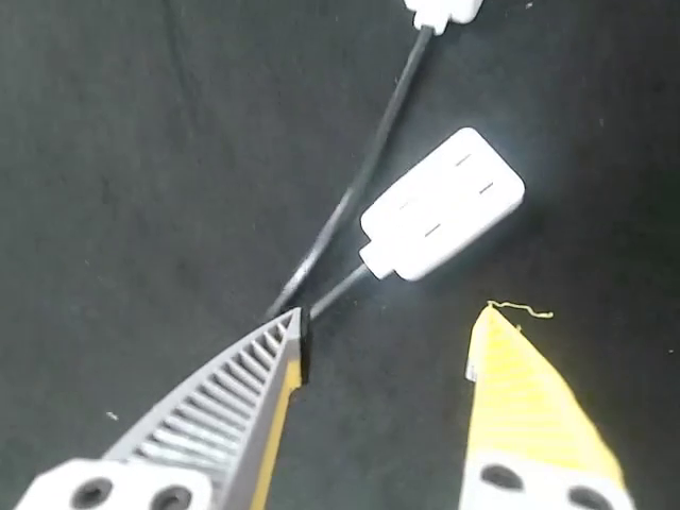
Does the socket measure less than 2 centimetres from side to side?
no
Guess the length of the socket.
about 5.8 centimetres
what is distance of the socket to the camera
about 15.9 centimetres
